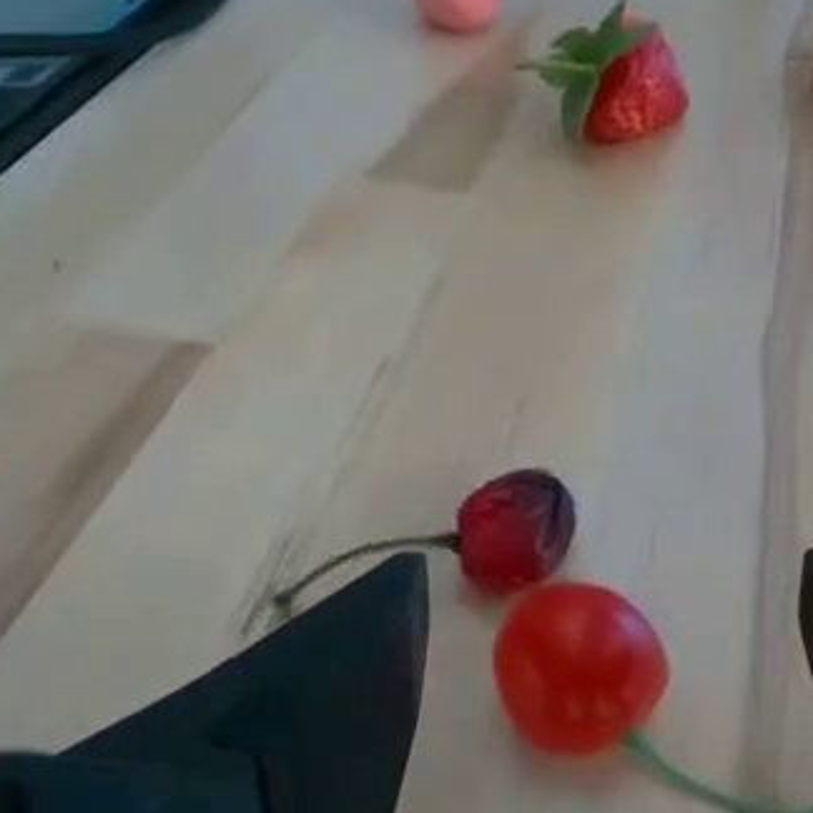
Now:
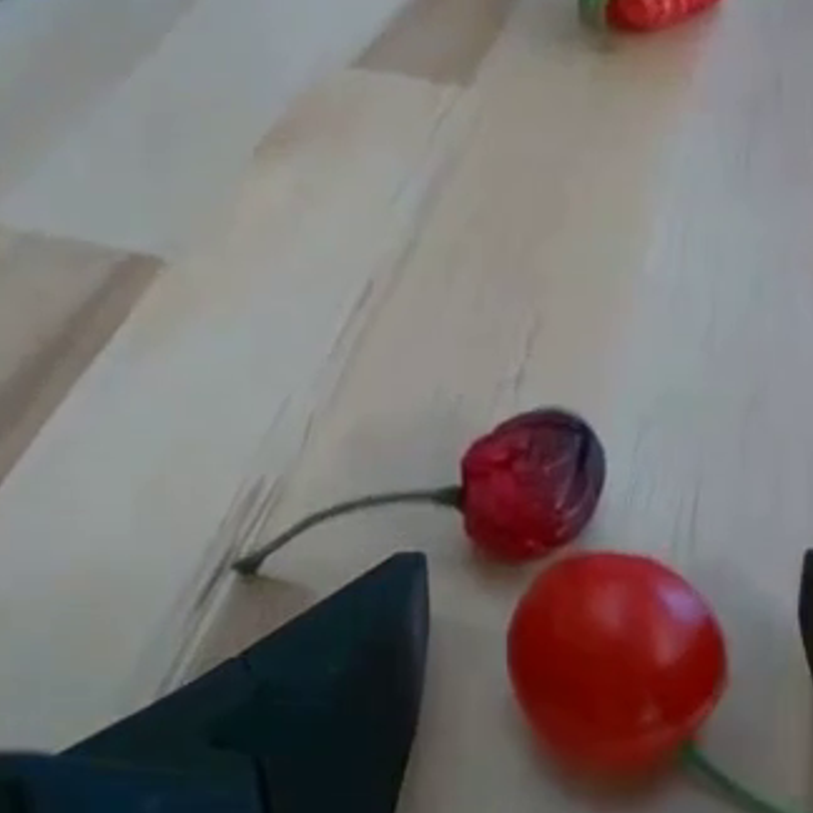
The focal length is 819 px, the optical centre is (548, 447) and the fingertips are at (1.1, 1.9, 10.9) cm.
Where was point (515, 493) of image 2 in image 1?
[501, 537]
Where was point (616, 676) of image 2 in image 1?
[579, 682]
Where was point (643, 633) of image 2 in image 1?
[602, 649]
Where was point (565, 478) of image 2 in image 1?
[542, 525]
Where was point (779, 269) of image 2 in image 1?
[728, 347]
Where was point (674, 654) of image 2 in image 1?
[625, 665]
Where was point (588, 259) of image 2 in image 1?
[567, 341]
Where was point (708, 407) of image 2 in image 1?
[665, 465]
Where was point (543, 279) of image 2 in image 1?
[529, 358]
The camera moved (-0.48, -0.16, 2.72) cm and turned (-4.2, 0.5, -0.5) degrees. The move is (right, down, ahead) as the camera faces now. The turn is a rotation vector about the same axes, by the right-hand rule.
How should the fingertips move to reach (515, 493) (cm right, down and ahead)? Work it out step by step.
In image 1: (501, 537)
Lens distortion: small
Without the rotation = (501, 537) rotated by (4.2, -0.5, 0.5) degrees = (494, 476)
Parallax in x = 494 - 515 = -21 px
Pixels from centre = 494 - 548 = -54 px
Depth = (focal length * move right - pixels from centre * move ahead) / parallax = (819 * (-0.48) - (-54) * 2.72) / (-21) = (-393.12 - (-146.88)) / (-21) = -246.24 / (-21) = 11.7 cm
Right of the camera = (x - centre x) * depth / focal length = (515 - 548) * 11.7 / 819 = -0.5 cm
Down from the camera = (y - centre y) * depth / focal length = (493 - 447) * 11.7 / 819 = 0.7 cm
From the fingertips = (right, down, depth) - fingertips = (-0.5, 0.7, 11.7) - (1.1, 1.9, 10.9) = (-1.6, -1.2, 0.8) cm
Is that point where the fingertips would close? maybe
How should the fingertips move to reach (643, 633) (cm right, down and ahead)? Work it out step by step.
In image 1: (602, 649)
Lens distortion: small
Without the rotation = (602, 649) rotated by (4.2, -0.5, 0.5) degrees = (593, 587)
Parallax in x = 593 - 643 = -50 px
Pixels from centre = 593 - 548 = 45 px
Depth = (focal length * move right - pixels from centre * move ahead) / parallax = (819 * (-0.48) - 45 * 2.72) / (-50) = (-393.12 - 122.4) / (-50) = -515.52 / (-50) = 10.3 cm
Right of the camera = (x - centre x) * depth / focal length = (643 - 548) * 10.3 / 819 = 1.2 cm
Down from the camera = (y - centre y) * depth / focal length = (633 - 447) * 10.3 / 819 = 2.3 cm
From the fingertips = (right, down, depth) - fingertips = (1.2, 2.3, 10.3) - (1.1, 1.9, 10.9) = (0.1, 0.4, -0.6) cm
Is that point where the fingertips would close? yes
